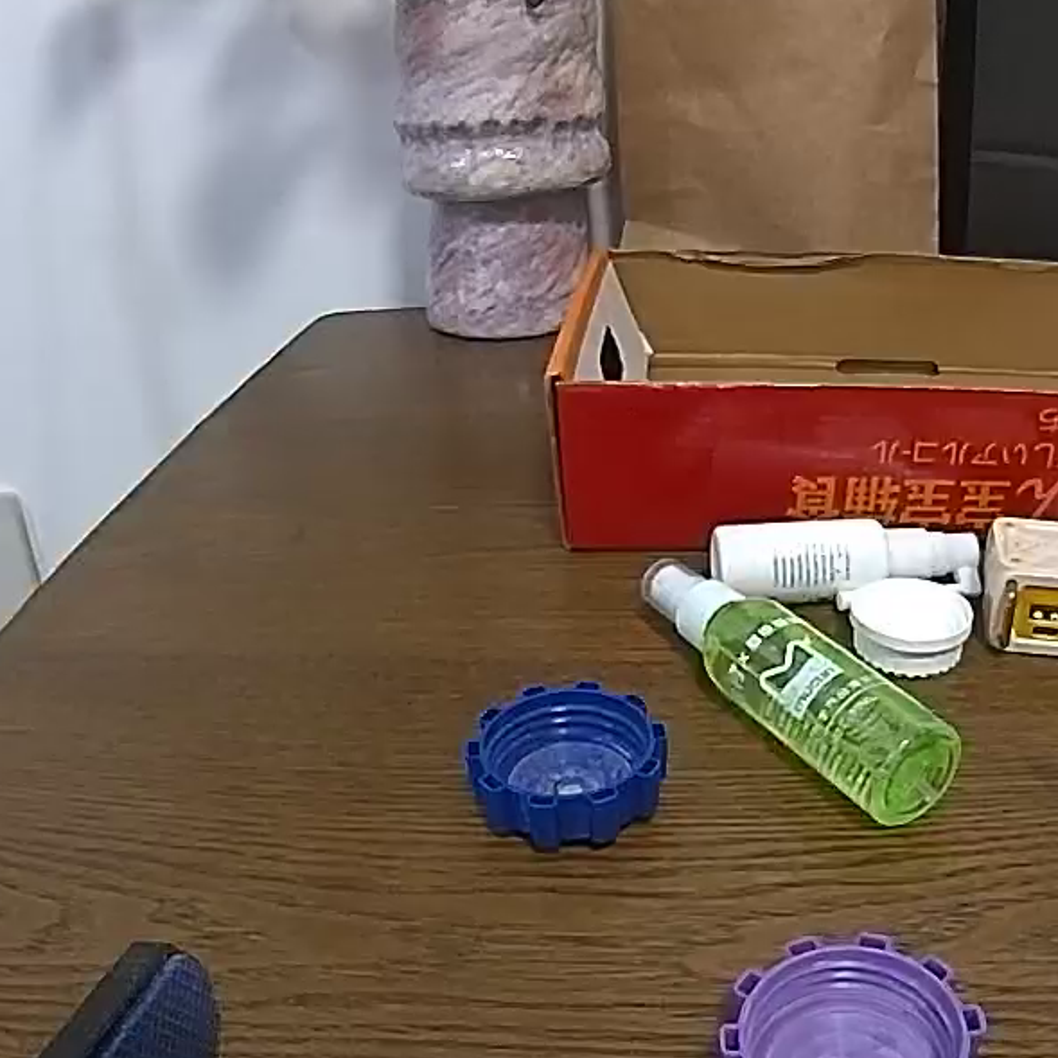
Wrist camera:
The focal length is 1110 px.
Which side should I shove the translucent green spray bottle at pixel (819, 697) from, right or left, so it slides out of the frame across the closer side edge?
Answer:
left
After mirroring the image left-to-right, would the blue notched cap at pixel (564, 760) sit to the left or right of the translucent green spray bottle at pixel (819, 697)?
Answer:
right
